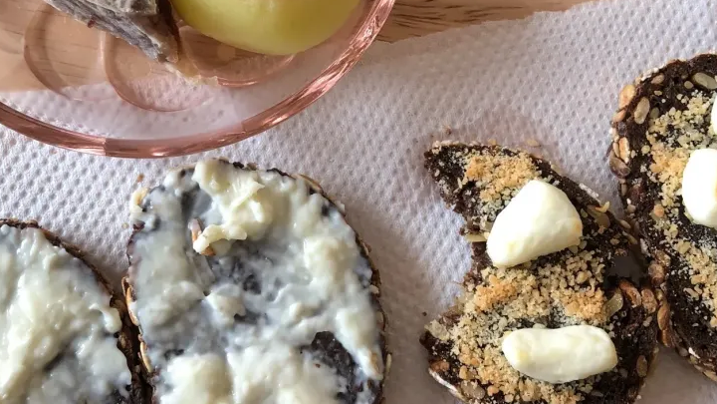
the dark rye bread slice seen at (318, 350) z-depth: 33.3 cm
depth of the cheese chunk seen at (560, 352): 33.2 cm
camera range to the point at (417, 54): 35.4 cm
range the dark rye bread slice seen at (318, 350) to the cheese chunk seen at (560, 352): 5.9 cm
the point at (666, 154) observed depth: 34.8 cm
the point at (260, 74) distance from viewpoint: 33.5 cm
